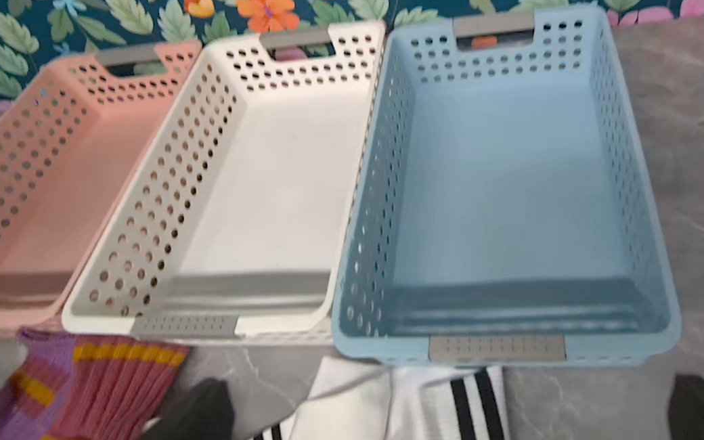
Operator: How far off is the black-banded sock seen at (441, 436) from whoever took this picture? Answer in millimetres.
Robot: approximately 338 mm
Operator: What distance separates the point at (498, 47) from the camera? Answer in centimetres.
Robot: approximately 41.9 cm
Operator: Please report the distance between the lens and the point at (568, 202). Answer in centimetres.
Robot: approximately 37.6 cm
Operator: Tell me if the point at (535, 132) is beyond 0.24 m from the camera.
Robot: yep
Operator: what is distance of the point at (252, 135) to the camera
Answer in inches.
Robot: approximately 21.5 in
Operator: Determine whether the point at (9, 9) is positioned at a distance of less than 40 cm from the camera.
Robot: nope
